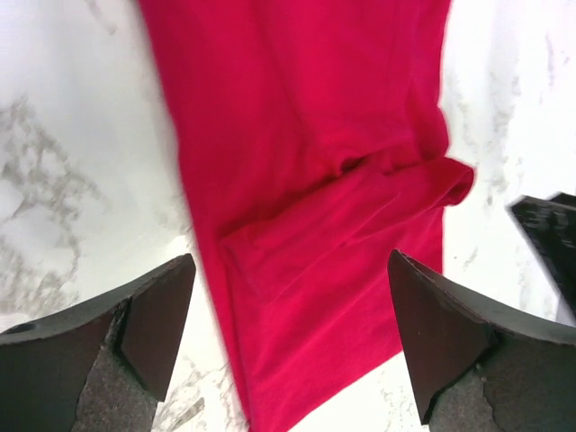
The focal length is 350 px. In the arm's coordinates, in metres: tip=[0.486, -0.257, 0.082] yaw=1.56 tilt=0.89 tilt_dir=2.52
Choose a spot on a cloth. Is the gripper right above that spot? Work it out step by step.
Cloth: pixel (315, 180)
Spot straight below the gripper: (236, 238)
Error right in the picture ≈ 0.055 m
Error up in the picture ≈ 0.028 m
Picture right, in the arm's axes = (cos(yaw), sin(yaw)) = (cos(1.56), sin(1.56)) = (0.011, 1.000)
Picture up, in the arm's axes = (-sin(yaw), cos(yaw)) = (-1.000, 0.011)
Move = error right × picture right + error up × picture up = 0.055 × (0.011, 1.000) + 0.028 × (-1.000, 0.011) = (-0.027, 0.055) m
Goal = tip + move = (0.486, -0.257) + (-0.027, 0.055) = (0.459, -0.202) m
Distance to move = √((-0.027)² + 0.055²) = 0.061 m
Lined up (within 0.02 m)? 0.061 ≥ 0.02, so no
